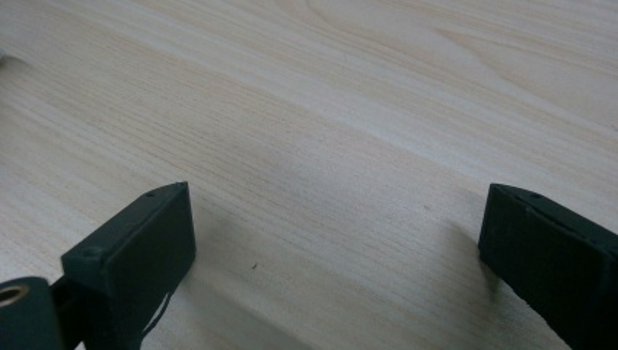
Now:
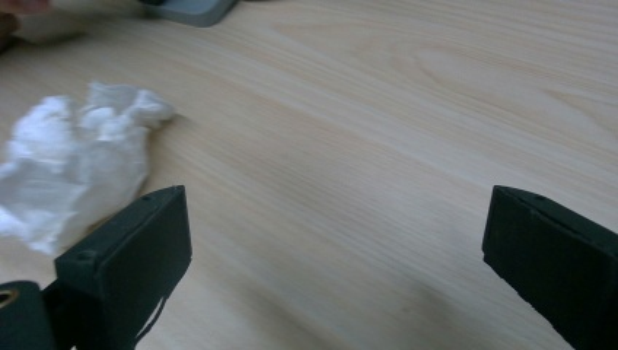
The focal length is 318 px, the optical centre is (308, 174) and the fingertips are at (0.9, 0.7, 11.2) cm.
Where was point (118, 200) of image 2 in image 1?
out of view
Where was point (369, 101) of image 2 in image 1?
[248, 41]
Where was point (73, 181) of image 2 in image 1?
out of view
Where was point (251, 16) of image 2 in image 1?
out of view
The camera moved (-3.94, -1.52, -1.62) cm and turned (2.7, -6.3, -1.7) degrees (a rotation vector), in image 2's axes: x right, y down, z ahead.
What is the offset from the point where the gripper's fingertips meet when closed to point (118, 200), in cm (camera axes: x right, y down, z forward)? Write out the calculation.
Match in image 1: out of view, so can't triangulate
Depth ~ 13.7 cm
Right of the camera = (x - centre x) * depth / focal length = (118 - 308) * 13.7 / 318 = -8.2 cm
Down from the camera = (y - centre y) * depth / focal length = (200 - 174) * 13.7 / 318 = 1.1 cm
Offset = (right, down, depth) - fingertips = (-8.2, 1.1, 13.7) - (0.9, 0.7, 11.2) = (-9.1, 0.4, 2.5) cm
Would the fingertips close on that exact spot? no
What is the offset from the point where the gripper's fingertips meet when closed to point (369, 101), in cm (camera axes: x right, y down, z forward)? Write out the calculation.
Match in image 1: (248, 41)
Lens distortion: small
Corrected for the turn = (248, 41) rotated by (-2.7, 6.3, 1.7) degrees = (288, 59)
Disparity in x = 288 - 369 = -81 px
Pixels from centre = 288 - 308 = -20 px
Depth = (focal length * move right - pixels from centre * move ahead) / disparity = (318 * (-3.94) - (-20) * (-1.62)) / (-81) = (-1252.92 - 32.4) / (-81) = -1285.32 / (-81) = 15.9 cm
Right of the camera = (x - centre x) * depth / focal length = (369 - 308) * 15.9 / 318 = 3.0 cm
Down from the camera = (y - centre y) * depth / focal length = (101 - 174) * 15.9 / 318 = -3.7 cm
Offset = (right, down, depth) - fingertips = (3.0, -3.7, 15.9) - (0.9, 0.7, 11.2) = (2.1, -4.4, 4.7) cm
Would the fingertips close on that exact spot? no
